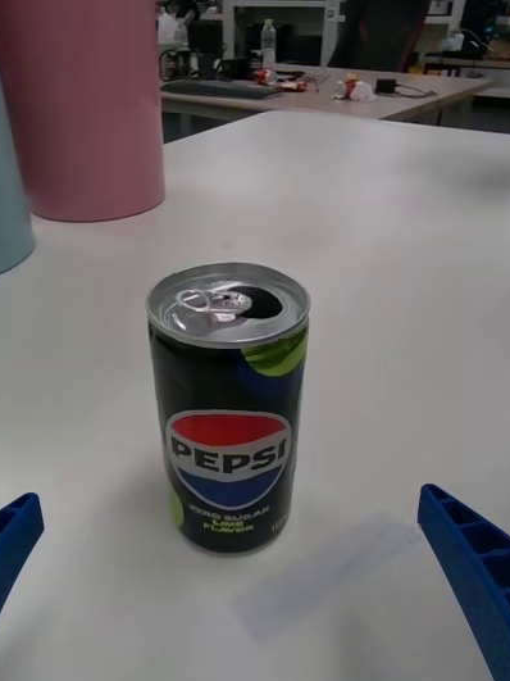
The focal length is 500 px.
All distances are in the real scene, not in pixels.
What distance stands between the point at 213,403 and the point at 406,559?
0.110 metres

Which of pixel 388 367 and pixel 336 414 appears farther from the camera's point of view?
pixel 388 367

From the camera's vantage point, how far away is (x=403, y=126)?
0.898m

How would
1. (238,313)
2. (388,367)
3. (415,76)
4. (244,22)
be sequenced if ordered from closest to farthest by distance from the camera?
(238,313), (388,367), (415,76), (244,22)

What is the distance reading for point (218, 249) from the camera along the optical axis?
45.1 cm

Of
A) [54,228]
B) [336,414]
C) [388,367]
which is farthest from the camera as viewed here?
[54,228]

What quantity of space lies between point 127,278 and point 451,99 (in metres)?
1.790

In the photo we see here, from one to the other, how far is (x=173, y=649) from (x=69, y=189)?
0.430m

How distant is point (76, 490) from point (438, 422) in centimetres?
18.6

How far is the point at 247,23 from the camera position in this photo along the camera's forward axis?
22.468ft

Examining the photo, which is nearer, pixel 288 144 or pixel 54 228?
pixel 54 228

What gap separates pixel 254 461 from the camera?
16.9 centimetres

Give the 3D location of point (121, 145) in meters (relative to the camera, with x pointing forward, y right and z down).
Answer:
(0.476, -0.126, -0.183)

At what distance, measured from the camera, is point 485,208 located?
0.557 m

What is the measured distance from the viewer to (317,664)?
164 millimetres

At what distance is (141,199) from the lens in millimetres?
519

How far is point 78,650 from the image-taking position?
16.4 centimetres

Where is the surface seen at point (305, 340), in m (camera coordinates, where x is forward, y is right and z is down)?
(0.163, 0.016, 0.000)

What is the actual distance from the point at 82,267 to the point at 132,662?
1.057 ft

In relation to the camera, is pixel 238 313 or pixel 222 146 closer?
pixel 238 313

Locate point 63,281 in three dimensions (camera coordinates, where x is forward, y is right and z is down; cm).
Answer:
(39.6, -15.2, -4.7)

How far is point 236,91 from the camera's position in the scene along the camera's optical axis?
5.792 ft

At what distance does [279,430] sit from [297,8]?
7612 mm
